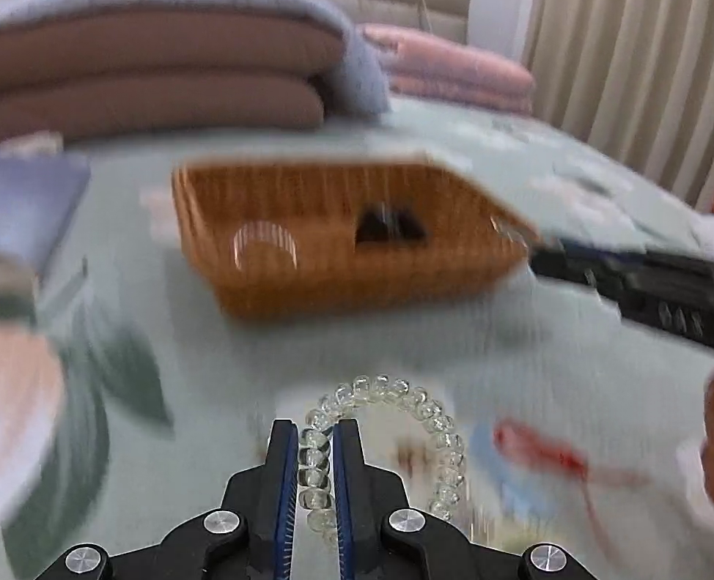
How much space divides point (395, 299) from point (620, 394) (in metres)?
0.20

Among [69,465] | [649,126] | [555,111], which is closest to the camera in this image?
[69,465]

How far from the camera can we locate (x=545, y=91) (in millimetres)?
2107

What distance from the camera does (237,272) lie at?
0.25 meters

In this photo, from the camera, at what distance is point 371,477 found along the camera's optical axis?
9.3 centimetres

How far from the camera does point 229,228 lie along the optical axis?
1.269 feet

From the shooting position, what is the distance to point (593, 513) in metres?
0.21

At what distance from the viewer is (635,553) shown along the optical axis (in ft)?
0.63

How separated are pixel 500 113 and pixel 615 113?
2.373 feet

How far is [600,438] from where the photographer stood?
0.27 meters

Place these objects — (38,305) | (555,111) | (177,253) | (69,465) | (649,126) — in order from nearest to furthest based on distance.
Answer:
(69,465) → (38,305) → (177,253) → (649,126) → (555,111)

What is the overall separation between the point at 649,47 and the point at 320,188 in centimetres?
193.0

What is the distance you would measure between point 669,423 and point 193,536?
0.36 m

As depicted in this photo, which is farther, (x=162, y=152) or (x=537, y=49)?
(x=537, y=49)

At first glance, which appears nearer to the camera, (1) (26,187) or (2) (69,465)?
(2) (69,465)

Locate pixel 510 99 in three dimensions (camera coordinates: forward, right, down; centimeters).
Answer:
(152.6, 58.3, -71.3)

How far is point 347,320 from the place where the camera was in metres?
0.33

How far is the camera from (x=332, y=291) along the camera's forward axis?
299mm

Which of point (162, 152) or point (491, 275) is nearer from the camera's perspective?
point (491, 275)

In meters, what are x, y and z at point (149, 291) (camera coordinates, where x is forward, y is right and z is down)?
(0.313, -0.154, 0.000)

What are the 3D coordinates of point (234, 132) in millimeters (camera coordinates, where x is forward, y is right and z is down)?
(701, -199, -265)

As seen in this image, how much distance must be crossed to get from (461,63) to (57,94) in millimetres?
1258

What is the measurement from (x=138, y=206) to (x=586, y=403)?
0.45m
